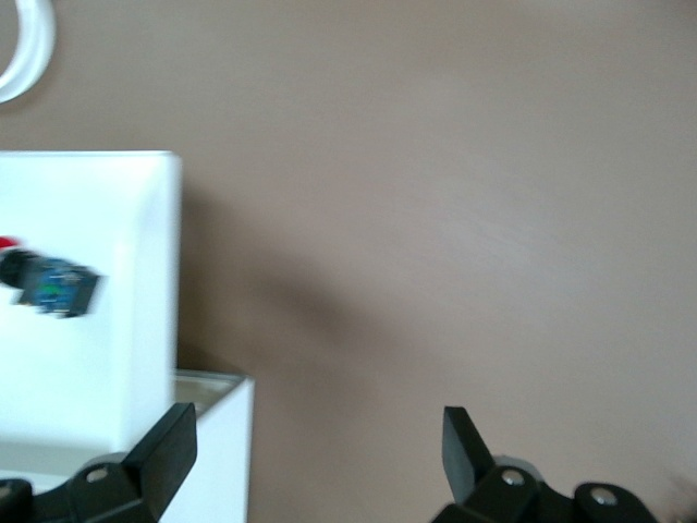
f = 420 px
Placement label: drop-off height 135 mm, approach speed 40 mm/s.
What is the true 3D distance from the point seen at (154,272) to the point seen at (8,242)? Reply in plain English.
The Euclidean distance from the point seen at (154,272) to the point seen at (8,242) measures 12.5 centimetres.
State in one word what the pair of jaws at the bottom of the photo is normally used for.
Gripping
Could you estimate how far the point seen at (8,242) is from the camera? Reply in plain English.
In camera coordinates, the point seen at (8,242) has a depth of 33.6 centimetres.
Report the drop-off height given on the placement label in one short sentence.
The drop-off height is 135 mm.
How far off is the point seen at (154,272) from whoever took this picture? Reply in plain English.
The depth of the point seen at (154,272) is 32.7 centimetres.
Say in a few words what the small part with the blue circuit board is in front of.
A white surface
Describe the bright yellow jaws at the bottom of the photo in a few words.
The jaws are black, not yellow.
